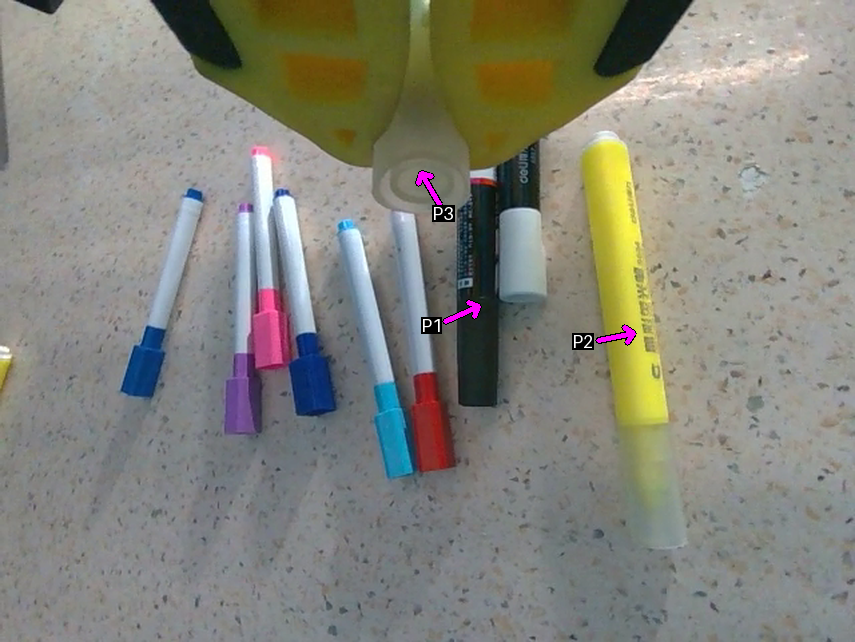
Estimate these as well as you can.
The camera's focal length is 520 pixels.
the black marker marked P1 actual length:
8.1 cm.
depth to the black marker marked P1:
18.3 cm.
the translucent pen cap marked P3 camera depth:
8.7 cm.
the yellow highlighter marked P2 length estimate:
13.5 cm.
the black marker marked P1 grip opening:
1.4 cm.
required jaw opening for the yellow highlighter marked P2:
1.6 cm.
